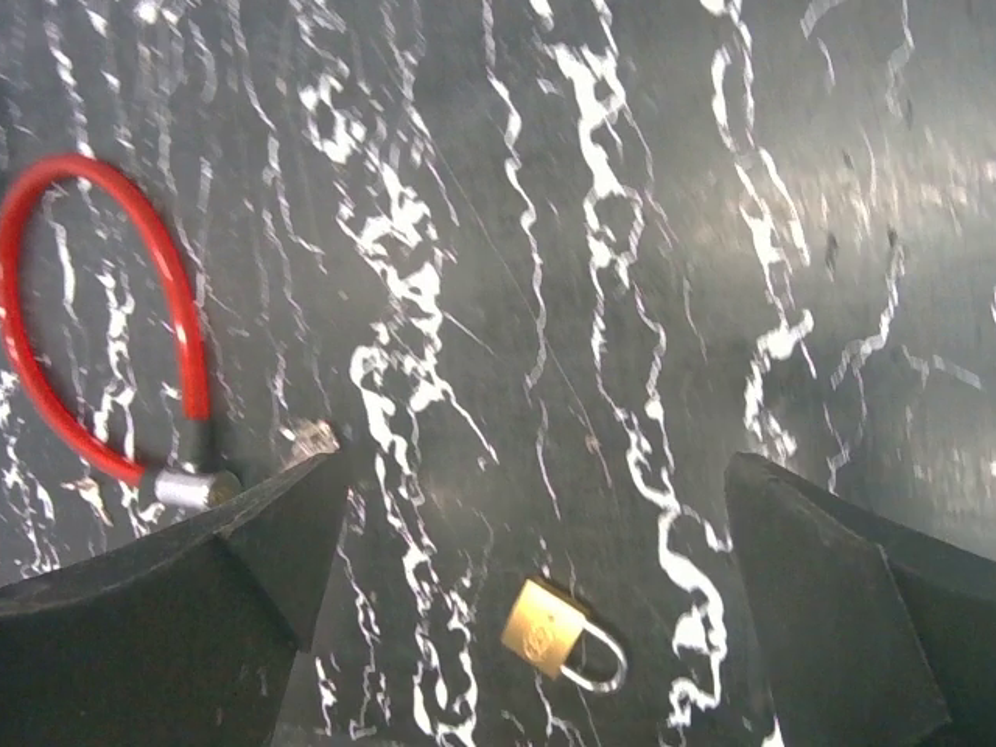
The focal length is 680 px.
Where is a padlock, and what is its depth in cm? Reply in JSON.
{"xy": [550, 623], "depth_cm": 30.2}
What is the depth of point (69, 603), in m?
0.07
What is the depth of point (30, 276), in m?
0.44
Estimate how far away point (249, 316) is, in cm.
36.6
